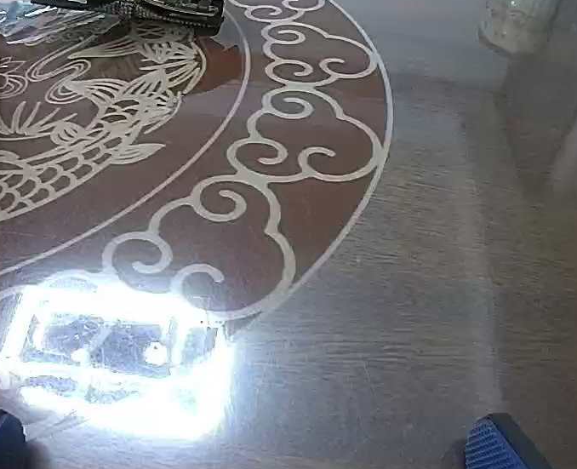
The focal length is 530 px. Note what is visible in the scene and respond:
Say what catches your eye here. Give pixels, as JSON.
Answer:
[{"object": "glass-topped round table", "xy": [533, 192]}]

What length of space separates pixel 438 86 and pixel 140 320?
0.143 meters

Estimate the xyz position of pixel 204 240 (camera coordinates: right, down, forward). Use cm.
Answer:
(-2.2, 0.2, 13.6)

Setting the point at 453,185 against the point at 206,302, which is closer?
the point at 206,302

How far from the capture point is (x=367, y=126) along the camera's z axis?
173 mm

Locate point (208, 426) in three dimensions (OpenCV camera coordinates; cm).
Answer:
(-1.6, 4.0, 10.4)

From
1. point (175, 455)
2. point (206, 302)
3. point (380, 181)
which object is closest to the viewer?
point (175, 455)

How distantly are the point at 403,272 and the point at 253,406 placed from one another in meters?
0.053

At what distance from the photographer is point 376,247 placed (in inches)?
5.47

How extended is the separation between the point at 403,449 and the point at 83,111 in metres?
0.146

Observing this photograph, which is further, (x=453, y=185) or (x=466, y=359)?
(x=453, y=185)

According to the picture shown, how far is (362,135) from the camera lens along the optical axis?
16.9 cm

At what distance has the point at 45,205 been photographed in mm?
140

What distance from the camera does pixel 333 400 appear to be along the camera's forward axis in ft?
0.362

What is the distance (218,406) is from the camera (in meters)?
0.107

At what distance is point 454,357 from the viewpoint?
0.119 m

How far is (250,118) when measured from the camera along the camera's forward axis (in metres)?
0.170

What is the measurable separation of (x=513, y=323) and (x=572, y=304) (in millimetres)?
22
